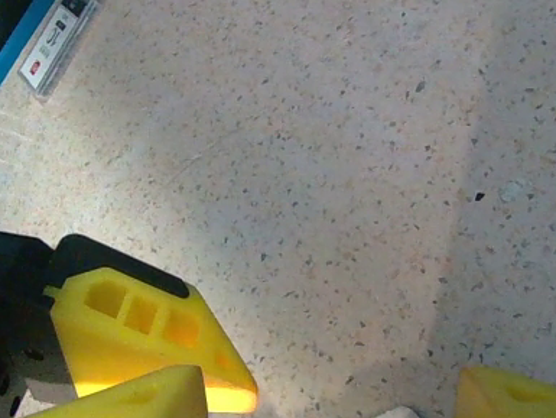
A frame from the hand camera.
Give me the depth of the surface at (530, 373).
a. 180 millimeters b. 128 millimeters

a

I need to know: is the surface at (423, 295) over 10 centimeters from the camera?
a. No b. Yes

b

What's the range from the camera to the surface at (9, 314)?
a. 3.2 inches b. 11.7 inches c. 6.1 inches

c

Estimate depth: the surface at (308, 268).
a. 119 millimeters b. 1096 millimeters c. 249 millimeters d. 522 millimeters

c

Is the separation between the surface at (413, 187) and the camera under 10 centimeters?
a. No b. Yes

a

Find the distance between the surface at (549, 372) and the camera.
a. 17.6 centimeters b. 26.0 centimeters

a

